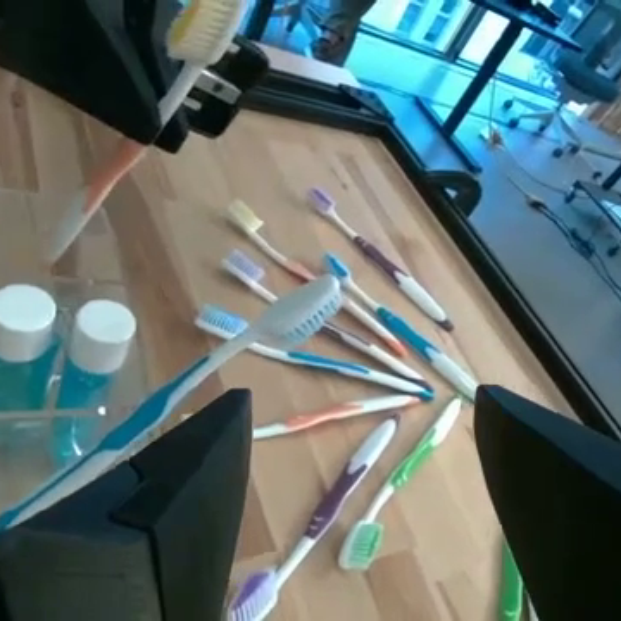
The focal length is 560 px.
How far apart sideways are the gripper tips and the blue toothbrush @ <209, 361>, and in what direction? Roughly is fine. Should be 5 centimeters left.
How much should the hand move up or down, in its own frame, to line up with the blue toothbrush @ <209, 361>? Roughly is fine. Move the gripper 3 centimeters down.
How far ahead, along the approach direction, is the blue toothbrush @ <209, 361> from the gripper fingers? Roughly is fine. 9 centimeters along the approach axis.
